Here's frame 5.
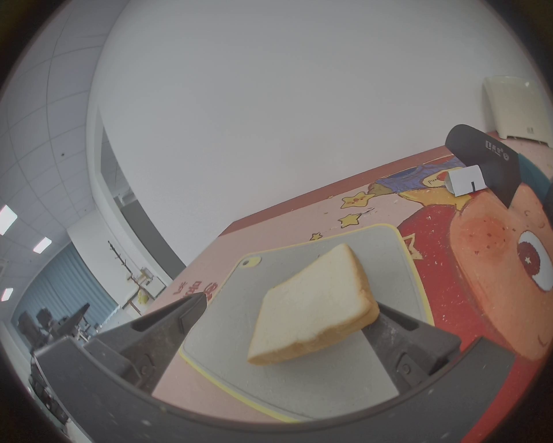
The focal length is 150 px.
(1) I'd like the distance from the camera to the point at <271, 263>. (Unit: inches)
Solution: 8.7in.
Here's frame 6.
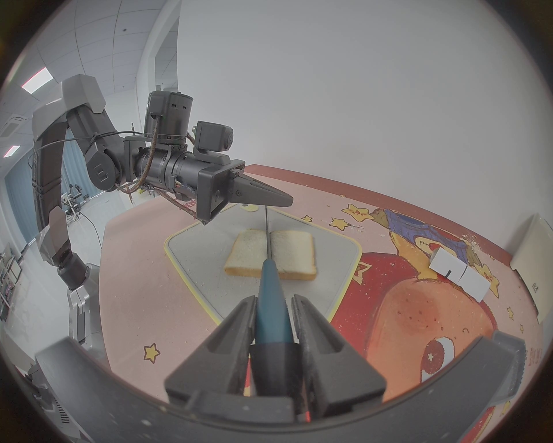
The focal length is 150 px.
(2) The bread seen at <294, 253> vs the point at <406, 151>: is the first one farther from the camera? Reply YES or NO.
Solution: NO.
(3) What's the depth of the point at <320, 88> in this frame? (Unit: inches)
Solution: 13.1in.
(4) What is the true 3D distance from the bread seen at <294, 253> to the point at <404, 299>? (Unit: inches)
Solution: 5.7in.
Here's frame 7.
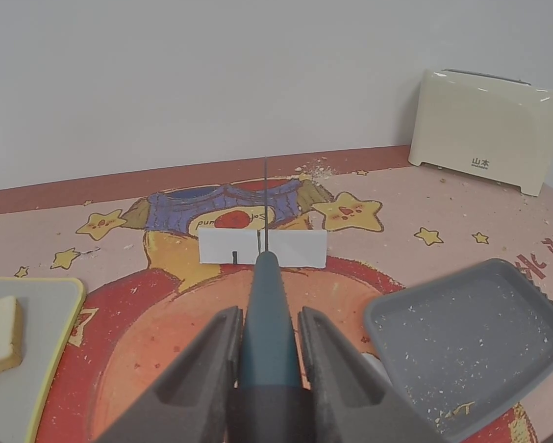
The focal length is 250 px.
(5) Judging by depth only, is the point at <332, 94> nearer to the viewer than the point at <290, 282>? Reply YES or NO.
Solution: NO.
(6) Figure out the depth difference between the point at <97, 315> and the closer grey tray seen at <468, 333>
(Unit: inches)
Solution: 1.1in.
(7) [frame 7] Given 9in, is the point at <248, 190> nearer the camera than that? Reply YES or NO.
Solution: NO.
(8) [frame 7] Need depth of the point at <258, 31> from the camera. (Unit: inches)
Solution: 12.5in.
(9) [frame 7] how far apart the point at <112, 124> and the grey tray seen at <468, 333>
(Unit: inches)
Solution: 20.7in.
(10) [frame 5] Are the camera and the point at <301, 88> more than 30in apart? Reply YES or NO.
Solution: NO.
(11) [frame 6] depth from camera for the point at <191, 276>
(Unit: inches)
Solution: 6.4in.
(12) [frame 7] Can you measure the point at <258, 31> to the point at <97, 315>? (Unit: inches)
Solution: 16.1in.
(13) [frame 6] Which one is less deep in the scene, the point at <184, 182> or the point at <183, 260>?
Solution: The point at <184, 182>.
